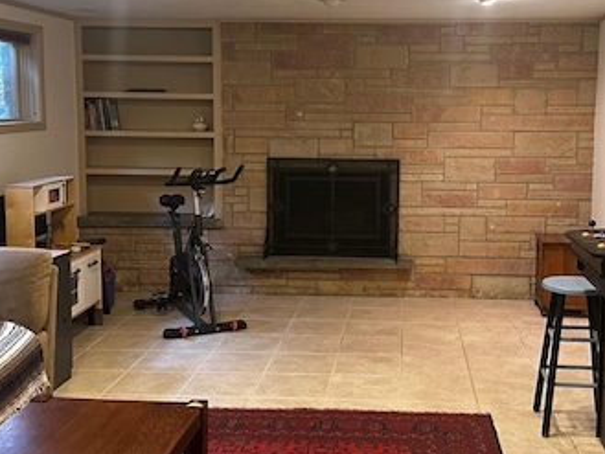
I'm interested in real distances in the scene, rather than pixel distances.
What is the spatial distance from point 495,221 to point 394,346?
1.69 metres

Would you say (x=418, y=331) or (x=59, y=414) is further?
(x=418, y=331)

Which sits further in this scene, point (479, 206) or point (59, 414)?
point (479, 206)

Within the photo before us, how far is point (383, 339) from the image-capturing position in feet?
16.7

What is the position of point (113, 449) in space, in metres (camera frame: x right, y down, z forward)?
(-0.60, 0.70, 2.54)

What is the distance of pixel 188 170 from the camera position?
6.51 m

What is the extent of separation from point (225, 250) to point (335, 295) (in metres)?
0.97

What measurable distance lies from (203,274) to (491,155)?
2434 millimetres

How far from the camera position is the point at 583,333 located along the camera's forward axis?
200 inches

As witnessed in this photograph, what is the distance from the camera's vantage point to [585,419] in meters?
3.74

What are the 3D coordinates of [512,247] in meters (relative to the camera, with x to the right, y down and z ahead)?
(1.67, 0.16, 6.08)

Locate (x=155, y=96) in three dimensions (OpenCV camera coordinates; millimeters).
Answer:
(-1174, -1053, 6305)

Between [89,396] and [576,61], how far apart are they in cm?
420

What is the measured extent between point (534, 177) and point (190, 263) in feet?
8.96

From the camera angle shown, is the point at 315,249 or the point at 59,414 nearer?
the point at 59,414

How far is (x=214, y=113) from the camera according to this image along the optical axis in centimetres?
629

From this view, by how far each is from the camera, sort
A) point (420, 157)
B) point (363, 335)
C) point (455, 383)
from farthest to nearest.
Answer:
1. point (420, 157)
2. point (363, 335)
3. point (455, 383)

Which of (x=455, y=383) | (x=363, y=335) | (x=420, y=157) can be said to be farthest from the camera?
(x=420, y=157)

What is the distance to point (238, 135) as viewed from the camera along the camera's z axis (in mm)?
6269

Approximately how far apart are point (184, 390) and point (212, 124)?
9.20ft

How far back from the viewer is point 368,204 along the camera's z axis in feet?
20.4

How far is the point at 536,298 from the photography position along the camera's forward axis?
5.84 meters

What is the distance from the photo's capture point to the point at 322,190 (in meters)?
6.23
